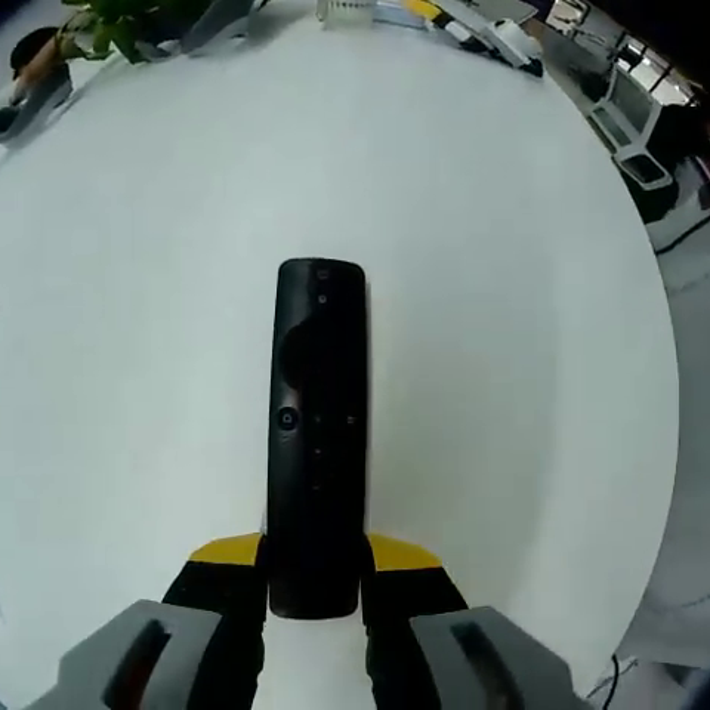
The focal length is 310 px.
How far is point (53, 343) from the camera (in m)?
0.14
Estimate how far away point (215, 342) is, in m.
0.13
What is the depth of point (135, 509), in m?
0.12
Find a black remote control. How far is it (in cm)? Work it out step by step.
Pixel: (315, 540)
Edges: (269, 438), (365, 440)
Size in pixels = √((365 − 269)² + (440 − 438)²) = 96 px
Actual size ≈ 3.3 cm
Depth = focal length × actual size / size in pixels = 310 × 3.3 / 96 = 10.7 cm
